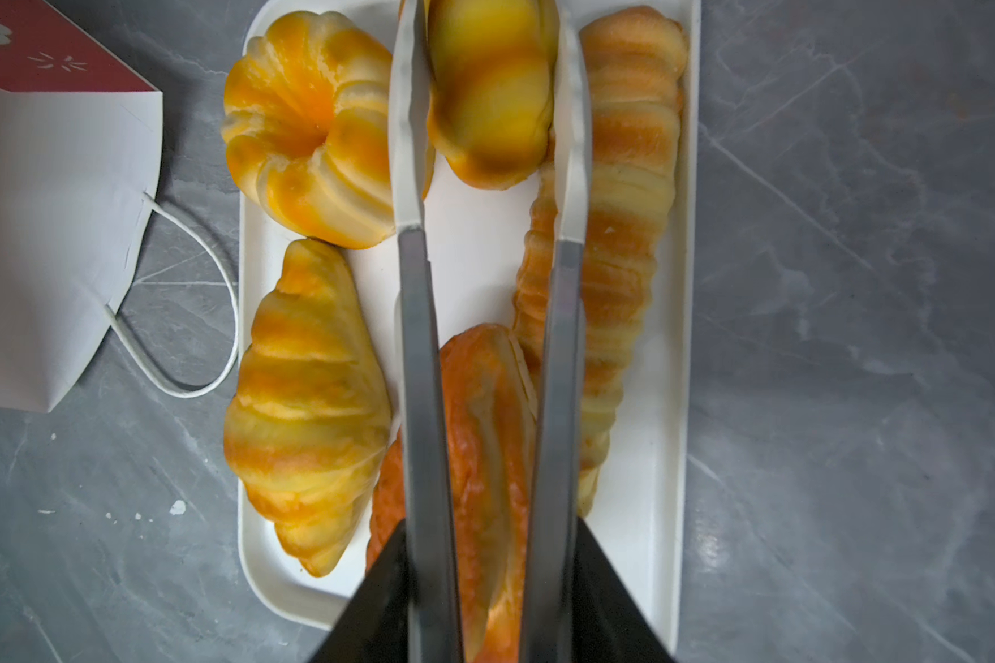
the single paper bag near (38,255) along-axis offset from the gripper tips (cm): 19.7
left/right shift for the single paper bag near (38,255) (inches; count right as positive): -12.2
